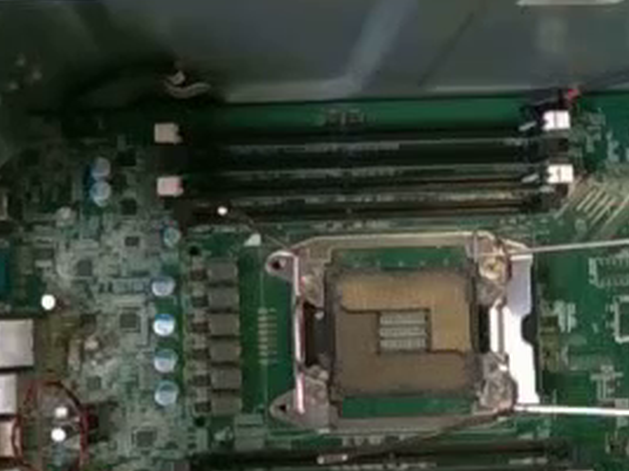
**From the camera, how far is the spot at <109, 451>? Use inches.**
roughly 13.8 inches

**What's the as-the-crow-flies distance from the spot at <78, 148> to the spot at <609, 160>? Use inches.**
roughly 8.2 inches

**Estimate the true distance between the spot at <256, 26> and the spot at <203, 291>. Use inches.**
roughly 5.1 inches

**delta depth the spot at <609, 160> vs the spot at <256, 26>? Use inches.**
roughly 4.7 inches

